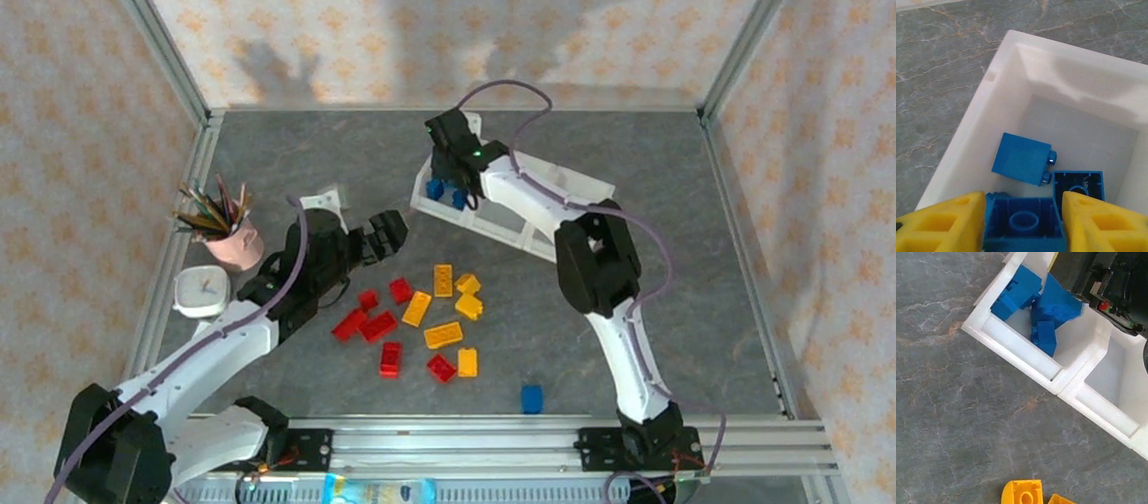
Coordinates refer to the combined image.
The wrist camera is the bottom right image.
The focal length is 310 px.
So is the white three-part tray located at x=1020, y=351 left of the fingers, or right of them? left
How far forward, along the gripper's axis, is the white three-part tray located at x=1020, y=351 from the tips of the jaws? ~20.4 centimeters
